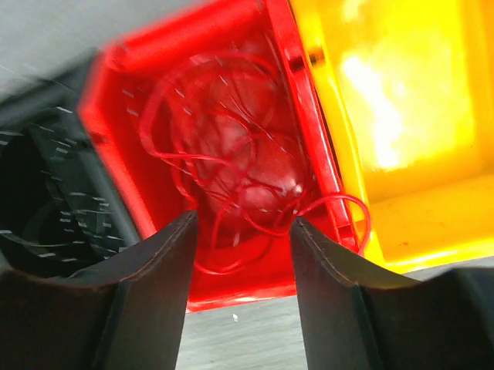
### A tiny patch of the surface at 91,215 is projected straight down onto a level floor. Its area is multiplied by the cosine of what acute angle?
4°

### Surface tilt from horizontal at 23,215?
88°

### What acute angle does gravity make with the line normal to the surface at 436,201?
87°

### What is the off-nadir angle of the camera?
22°

